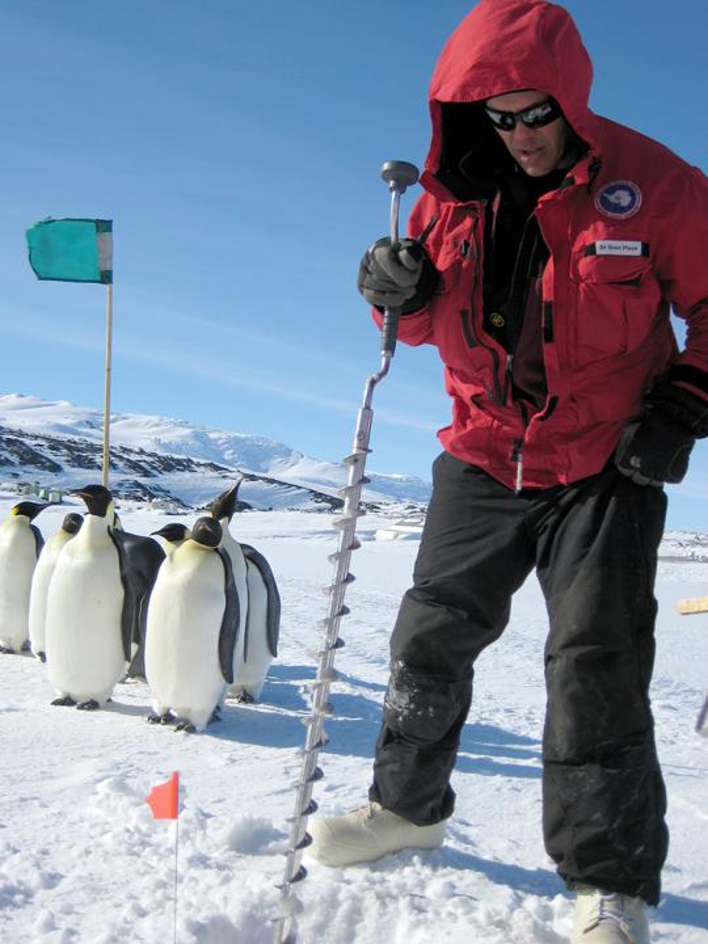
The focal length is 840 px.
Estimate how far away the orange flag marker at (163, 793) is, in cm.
167.8
